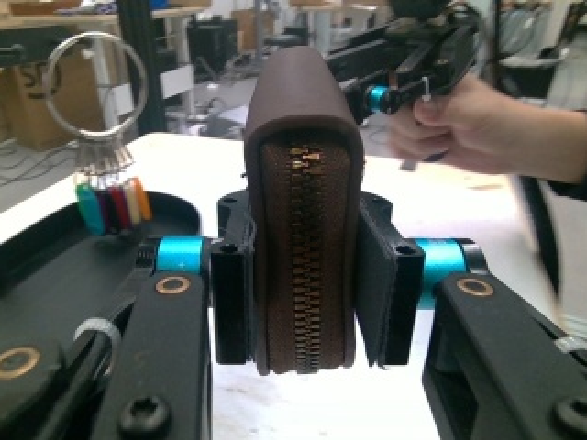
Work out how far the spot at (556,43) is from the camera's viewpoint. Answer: 275 centimeters
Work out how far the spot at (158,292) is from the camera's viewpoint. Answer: 7 centimeters
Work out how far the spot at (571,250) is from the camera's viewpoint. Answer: 161 centimeters
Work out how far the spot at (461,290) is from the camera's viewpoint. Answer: 7 centimeters
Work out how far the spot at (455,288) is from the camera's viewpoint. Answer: 7 centimeters
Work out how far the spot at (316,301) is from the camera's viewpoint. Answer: 10 centimeters
